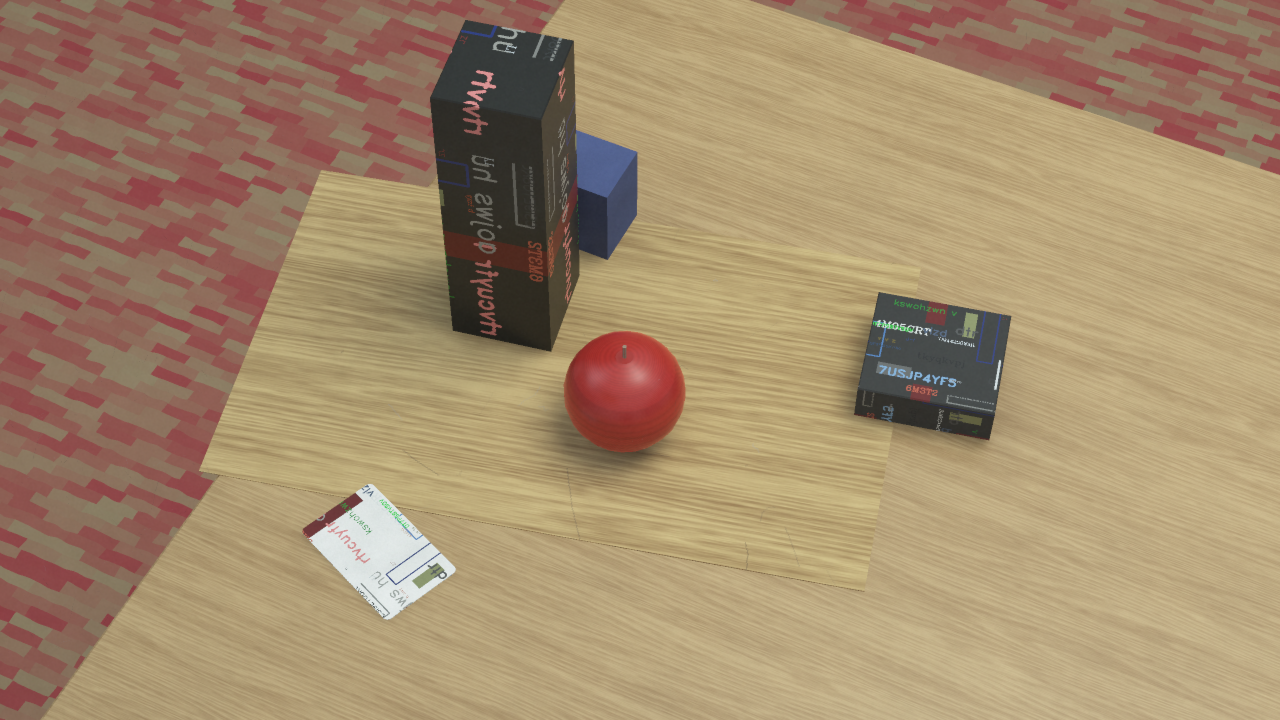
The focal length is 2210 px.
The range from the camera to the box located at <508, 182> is 132 cm.
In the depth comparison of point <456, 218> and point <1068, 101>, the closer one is point <456, 218>.
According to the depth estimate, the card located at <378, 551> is 134 cm from the camera.
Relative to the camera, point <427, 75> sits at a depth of 285 cm.
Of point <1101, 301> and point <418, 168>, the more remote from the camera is point <418, 168>.
